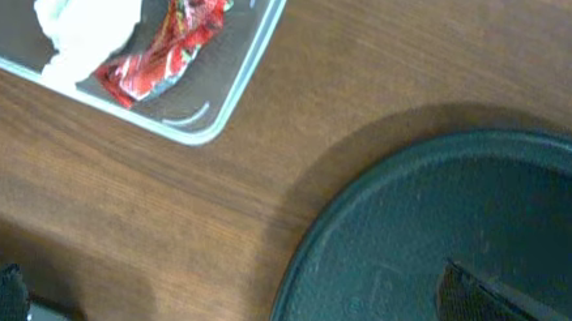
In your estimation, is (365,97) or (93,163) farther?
(365,97)

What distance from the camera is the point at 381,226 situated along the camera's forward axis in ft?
1.089

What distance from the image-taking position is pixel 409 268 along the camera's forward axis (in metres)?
0.333

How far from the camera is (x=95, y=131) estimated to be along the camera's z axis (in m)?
0.308

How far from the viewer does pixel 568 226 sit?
1.176 ft

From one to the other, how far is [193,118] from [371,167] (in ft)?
0.464

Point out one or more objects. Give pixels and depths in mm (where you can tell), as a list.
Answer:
- red wrapper [165,63]: 284 mm
- paper ball [88,9]: 286 mm
- clear tub [264,29]

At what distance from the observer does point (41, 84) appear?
11.95 inches

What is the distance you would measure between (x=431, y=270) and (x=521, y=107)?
157 millimetres

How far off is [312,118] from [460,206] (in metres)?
0.131

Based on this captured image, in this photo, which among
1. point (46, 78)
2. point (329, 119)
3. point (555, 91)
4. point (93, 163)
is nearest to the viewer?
point (46, 78)

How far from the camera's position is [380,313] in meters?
0.326

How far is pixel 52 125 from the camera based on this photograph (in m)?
0.303

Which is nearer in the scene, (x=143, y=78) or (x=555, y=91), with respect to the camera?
(x=143, y=78)

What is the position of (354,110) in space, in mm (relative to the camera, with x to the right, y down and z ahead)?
(53, -41, 346)

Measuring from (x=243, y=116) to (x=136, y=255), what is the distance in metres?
0.131

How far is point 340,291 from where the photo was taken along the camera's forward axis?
0.322 meters

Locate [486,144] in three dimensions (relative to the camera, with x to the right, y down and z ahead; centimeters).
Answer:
(15.5, -1.4, 35.1)
